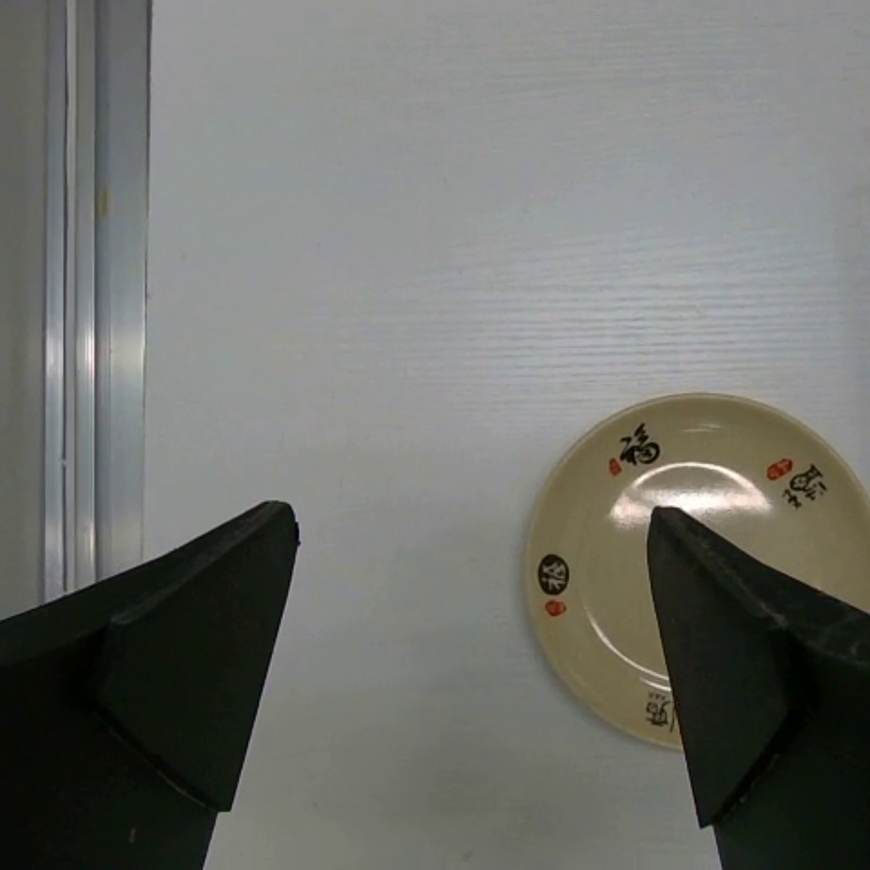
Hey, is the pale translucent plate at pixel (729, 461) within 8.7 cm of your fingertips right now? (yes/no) no
